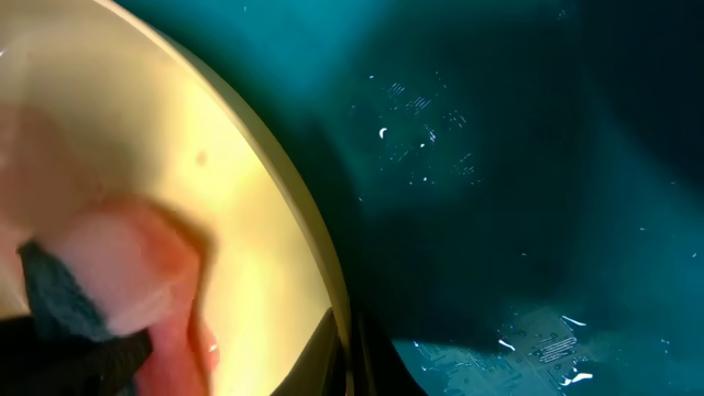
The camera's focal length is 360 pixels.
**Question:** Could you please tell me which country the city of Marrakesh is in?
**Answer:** Marrakesh is in Morocco.

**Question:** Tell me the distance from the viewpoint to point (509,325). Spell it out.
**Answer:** eight centimetres

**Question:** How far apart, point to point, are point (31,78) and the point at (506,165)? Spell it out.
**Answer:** fifteen centimetres

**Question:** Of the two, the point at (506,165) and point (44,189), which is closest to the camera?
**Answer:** the point at (506,165)

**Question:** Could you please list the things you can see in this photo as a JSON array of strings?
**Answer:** ["cream-coloured round dish", "pink and dark grey item", "shiny dark teal surface", "black gripper parts"]

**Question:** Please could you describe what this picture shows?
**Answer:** It is a close-up view of part of a pale round dish holding a blurry pink and dark grey item, set against a glossy teal surface, with black gripper parts at the lower edge.

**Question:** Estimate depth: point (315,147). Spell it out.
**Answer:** nine centimetres

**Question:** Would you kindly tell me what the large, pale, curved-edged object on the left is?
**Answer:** It looks like a round, cream-coloured dish, such as a plate or bowl.

